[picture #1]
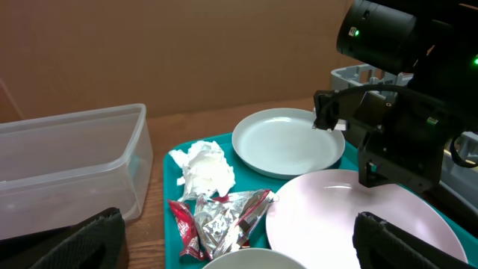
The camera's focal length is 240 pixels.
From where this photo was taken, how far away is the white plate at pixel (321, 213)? Approximately 29.3 cm.
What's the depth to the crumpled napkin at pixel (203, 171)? About 33.1 cm.
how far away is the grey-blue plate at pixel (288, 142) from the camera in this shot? 44.5 cm or so.
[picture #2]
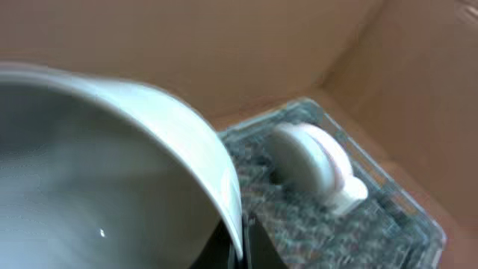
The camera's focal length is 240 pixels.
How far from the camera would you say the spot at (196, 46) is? It's 46.2 cm away.
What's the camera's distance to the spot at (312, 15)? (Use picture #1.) 55.1 cm, roughly.
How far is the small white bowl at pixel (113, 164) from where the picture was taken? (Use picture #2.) Around 12.4 cm.
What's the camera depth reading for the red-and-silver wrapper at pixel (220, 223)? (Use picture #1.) Close to 26.6 cm.
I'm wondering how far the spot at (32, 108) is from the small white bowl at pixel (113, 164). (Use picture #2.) Somewhere around 4.2 cm.
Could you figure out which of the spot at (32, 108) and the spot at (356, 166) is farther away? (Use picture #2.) The spot at (356, 166) is deeper.
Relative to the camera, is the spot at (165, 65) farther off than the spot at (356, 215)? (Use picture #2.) No
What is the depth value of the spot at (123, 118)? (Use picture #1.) Roughly 40.7 cm from the viewpoint.
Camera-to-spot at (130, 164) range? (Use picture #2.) Close to 12.3 cm.
